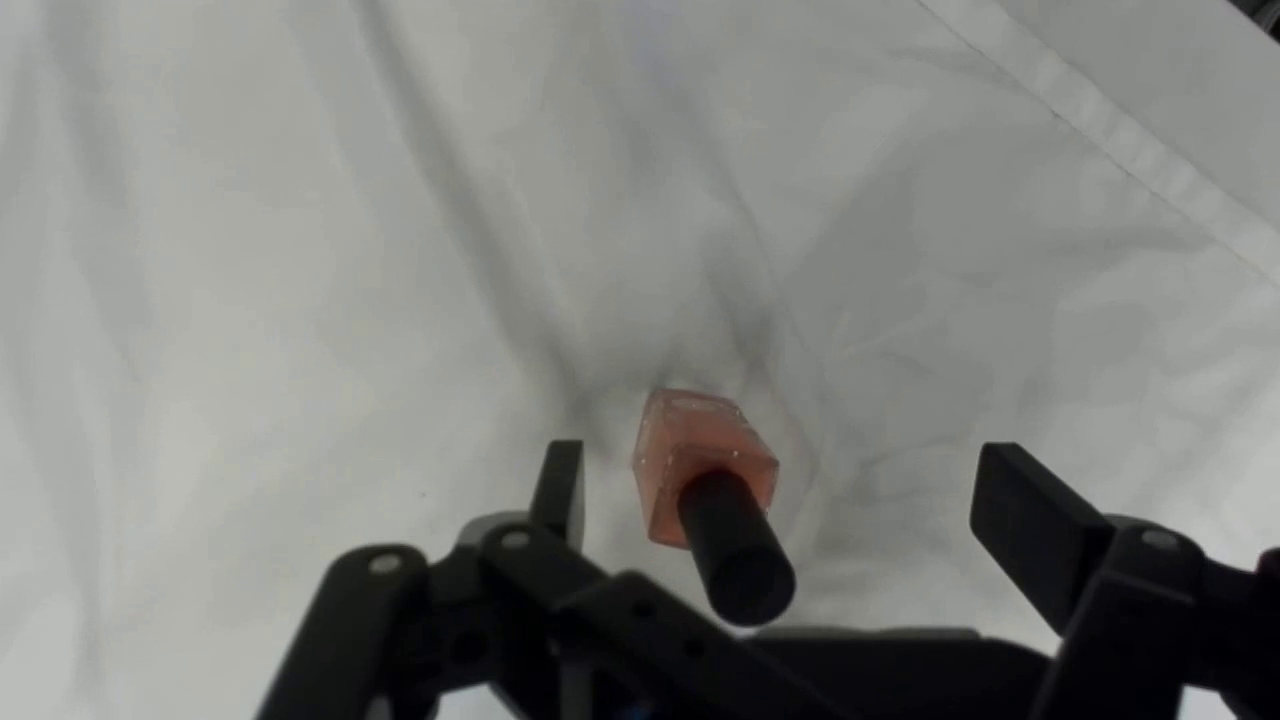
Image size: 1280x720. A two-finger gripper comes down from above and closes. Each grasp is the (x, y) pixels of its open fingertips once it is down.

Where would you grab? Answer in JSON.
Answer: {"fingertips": [[638, 537], [795, 470]]}

